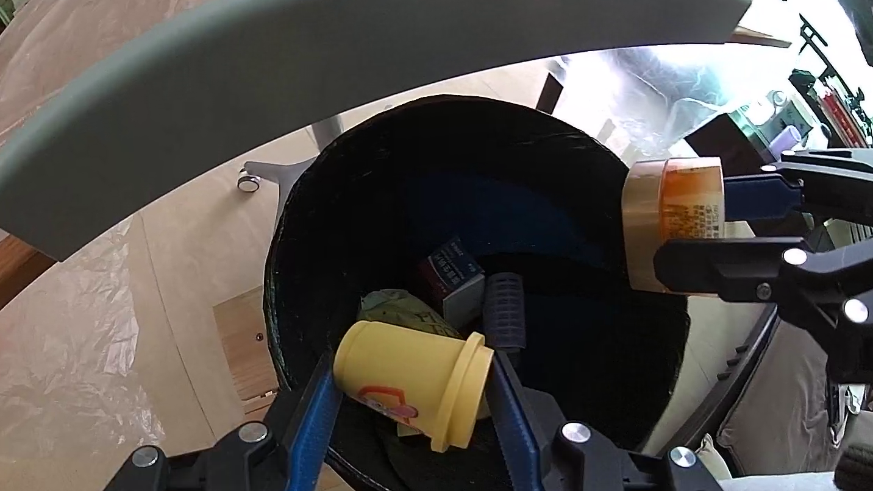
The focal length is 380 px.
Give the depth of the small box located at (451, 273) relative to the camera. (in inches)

12.9 inches, roughly.

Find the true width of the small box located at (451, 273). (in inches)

roughly 2.0 inches

